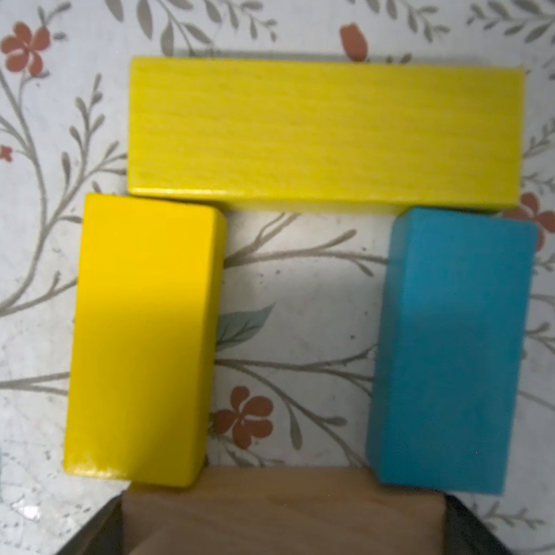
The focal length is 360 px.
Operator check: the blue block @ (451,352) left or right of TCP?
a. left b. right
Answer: b
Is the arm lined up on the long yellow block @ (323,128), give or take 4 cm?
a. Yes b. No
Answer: b
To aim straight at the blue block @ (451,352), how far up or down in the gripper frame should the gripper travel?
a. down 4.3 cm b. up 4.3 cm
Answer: b
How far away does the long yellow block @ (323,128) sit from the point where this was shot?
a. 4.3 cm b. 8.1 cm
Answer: b
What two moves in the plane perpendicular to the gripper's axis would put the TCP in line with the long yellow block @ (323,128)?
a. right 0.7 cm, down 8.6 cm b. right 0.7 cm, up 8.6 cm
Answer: b
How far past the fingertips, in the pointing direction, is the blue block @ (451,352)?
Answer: 0.8 cm
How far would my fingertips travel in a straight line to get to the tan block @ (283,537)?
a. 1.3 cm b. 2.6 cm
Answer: a
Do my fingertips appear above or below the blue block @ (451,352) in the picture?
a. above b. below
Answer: b
